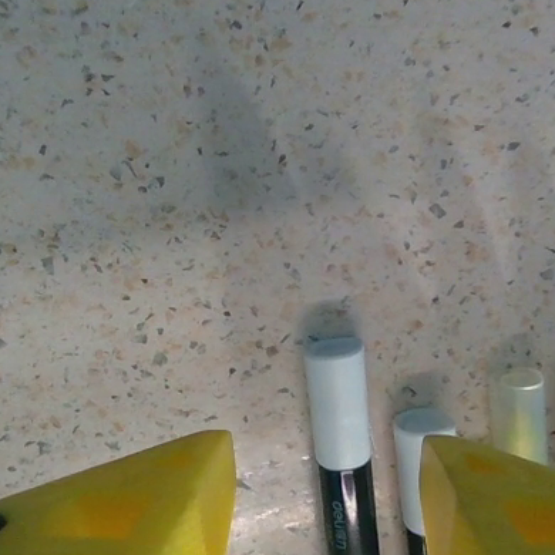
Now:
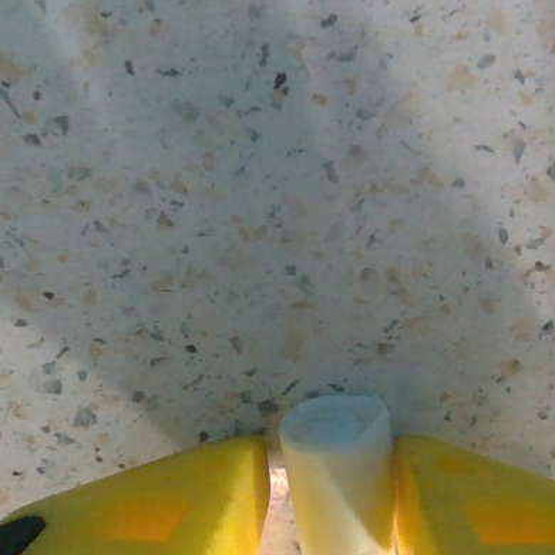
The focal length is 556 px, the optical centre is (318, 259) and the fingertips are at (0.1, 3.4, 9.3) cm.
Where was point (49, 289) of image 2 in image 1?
[145, 277]
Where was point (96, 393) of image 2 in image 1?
[167, 342]
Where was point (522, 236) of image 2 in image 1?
[418, 246]
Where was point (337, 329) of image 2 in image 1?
[313, 301]
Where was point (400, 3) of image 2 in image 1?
[347, 118]
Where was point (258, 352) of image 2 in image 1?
[267, 315]
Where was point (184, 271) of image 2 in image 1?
[225, 266]
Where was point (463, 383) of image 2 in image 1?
[388, 335]
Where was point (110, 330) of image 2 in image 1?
[179, 302]
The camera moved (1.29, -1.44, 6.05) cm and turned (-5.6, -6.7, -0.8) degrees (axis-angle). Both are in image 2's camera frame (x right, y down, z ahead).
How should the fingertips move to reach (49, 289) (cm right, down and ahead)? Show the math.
Match in image 1: (145, 277)
Lens distortion: small
With the camera's turn undone = (145, 277) rotated by (5.6, 6.7, 0.8) degrees = (214, 221)
Shift in x = 214 - 49 = 165 px
Pixels from centre = 214 - 318 = -104 px
Depth = (focal length * move right - pixels from centre * move ahead) / shift = (556 * 1.29 - (-104) * 6.05) / 165 = (717.24 - (-629.2)) / 165 = 1346.44 / 165 = 8.2 cm
Right of the camera = (x - centre x) * depth / focal length = (49 - 318) * 8.2 / 556 = -4.0 cm
Down from the camera = (y - centre y) * depth / focal length = (289 - 259) * 8.2 / 556 = 0.4 cm
From the fingertips = (right, down, depth) - fingertips = (-4.0, 0.4, 8.2) - (0.1, 3.4, 9.3) = (-4.1, -3.0, -1.1) cm
Between the fingers? no
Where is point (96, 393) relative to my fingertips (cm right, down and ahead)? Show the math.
Match in image 1: (167, 342)
Lens distortion: small
With the camera's turn undone = (167, 342) rotated by (5.6, 6.7, 0.8) degrees = (235, 284)
Shift in x = 235 - 96 = 139 px
Pixels from centre = 235 - 318 = -83 px
Depth = (focal length * move right - pixels from centre * move ahead) / shift = (556 * 1.29 - (-83) * 6.05) / 139 = (717.24 - (-502.15)) / 139 = 1219.39 / 139 = 8.8 cm
Right of the camera = (x - centre x) * depth / focal length = (96 - 318) * 8.8 / 556 = -3.5 cm
Down from the camera = (y - centre y) * depth / focal length = (393 - 259) * 8.8 / 556 = 2.1 cm
From the fingertips = (right, down, depth) - fingertips = (-3.5, 2.1, 8.8) - (0.1, 3.4, 9.3) = (-3.6, -1.3, -0.5) cm
Between the fingers? maybe
